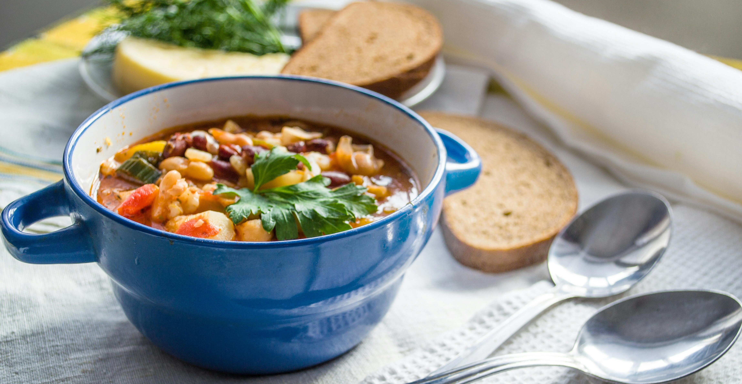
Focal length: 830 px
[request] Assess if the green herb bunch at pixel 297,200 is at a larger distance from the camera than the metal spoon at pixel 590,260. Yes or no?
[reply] No.
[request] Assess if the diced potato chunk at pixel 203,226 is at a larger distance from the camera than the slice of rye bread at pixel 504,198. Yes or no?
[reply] No.
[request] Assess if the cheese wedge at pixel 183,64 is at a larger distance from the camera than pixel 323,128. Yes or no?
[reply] Yes.
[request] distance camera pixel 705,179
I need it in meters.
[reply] That's 0.380 meters.
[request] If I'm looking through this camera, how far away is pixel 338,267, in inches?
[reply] 9.7 inches.
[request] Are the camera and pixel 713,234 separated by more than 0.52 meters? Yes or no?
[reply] No.
